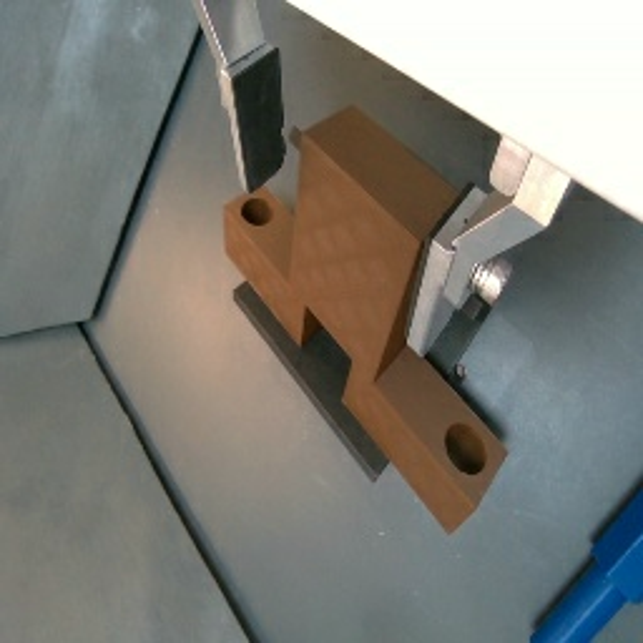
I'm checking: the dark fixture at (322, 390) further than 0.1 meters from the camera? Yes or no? Yes
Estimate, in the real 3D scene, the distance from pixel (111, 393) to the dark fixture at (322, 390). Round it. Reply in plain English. I'd say 0.23 meters.
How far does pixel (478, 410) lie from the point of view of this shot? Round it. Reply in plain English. Somewhere near 0.21 meters.
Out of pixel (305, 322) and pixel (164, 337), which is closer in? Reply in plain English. The nearer one is pixel (305, 322).
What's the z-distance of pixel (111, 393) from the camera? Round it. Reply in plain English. That's 0.35 meters.
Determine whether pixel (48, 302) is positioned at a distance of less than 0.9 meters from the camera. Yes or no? Yes
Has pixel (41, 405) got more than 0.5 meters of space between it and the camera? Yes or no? No
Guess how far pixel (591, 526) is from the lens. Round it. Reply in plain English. The depth is 0.19 meters.
